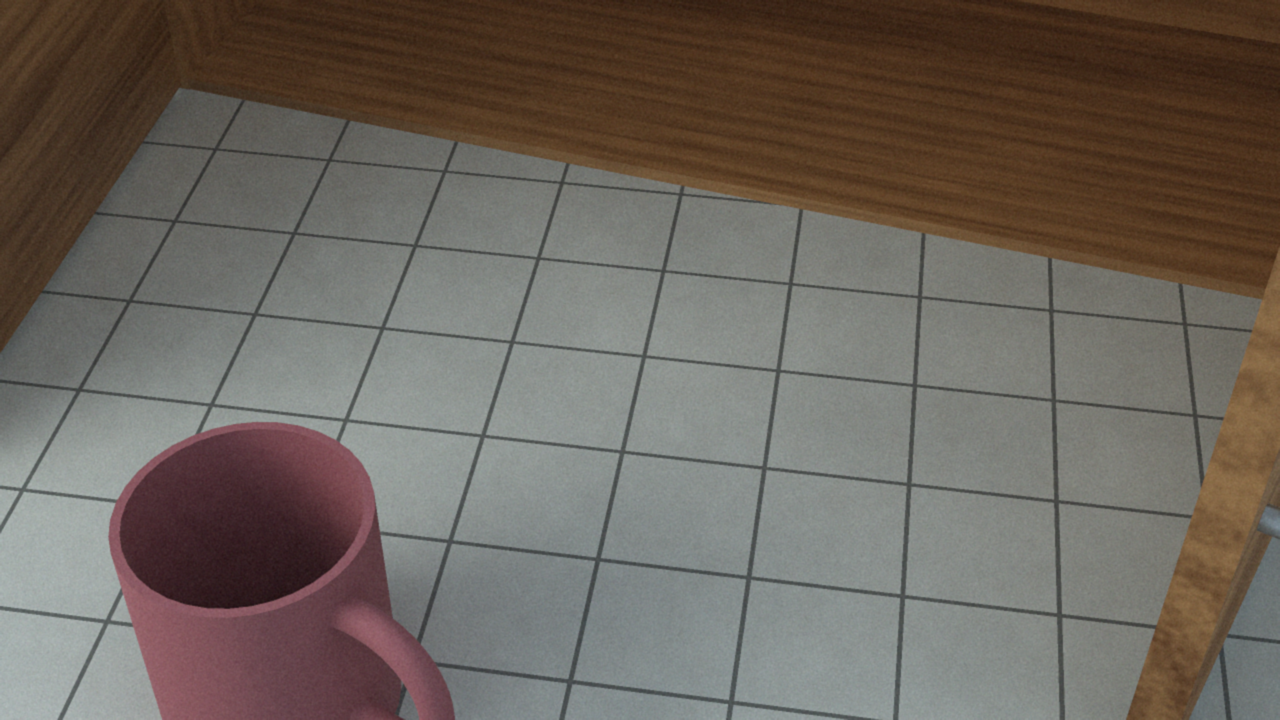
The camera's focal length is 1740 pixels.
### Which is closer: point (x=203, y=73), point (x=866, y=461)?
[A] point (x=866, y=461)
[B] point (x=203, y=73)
A

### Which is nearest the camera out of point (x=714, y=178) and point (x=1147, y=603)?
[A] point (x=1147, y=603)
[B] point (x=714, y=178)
A

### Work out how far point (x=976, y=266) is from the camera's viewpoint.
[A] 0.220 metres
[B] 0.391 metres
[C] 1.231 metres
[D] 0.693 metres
D

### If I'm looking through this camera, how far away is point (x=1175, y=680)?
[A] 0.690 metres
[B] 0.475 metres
B

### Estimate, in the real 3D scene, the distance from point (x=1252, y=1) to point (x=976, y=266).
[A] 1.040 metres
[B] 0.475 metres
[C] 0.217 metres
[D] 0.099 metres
C

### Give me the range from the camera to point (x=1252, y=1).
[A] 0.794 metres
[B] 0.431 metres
A

